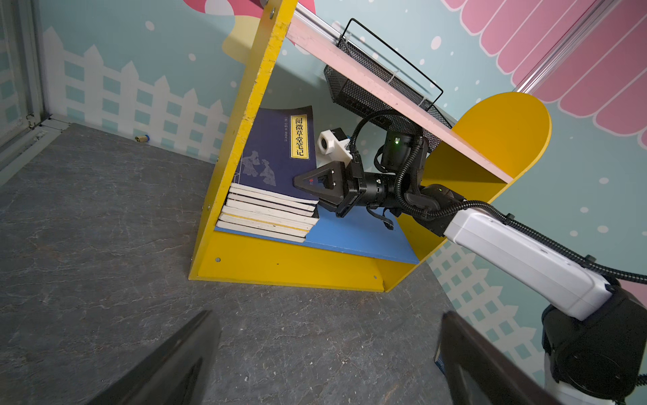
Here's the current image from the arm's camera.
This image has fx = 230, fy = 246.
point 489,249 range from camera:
31.3 centimetres.
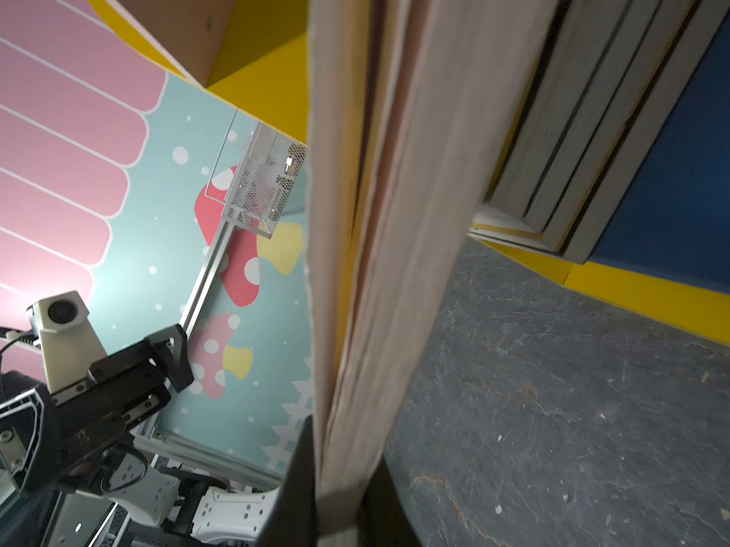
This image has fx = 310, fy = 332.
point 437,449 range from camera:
42.2 centimetres.
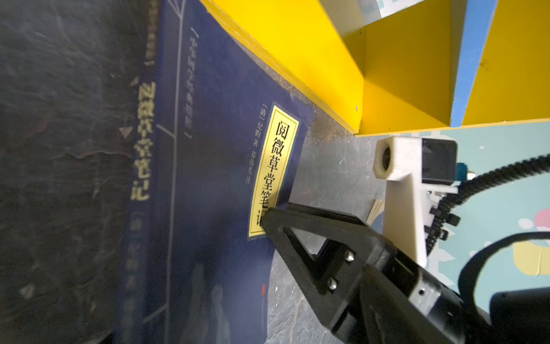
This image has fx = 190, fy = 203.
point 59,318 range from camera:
7.9 centimetres.
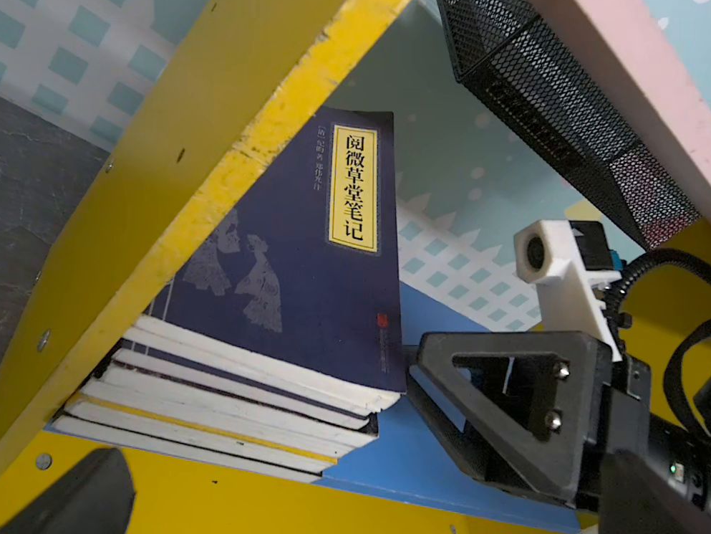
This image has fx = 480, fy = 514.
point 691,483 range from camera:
24.1 centimetres.
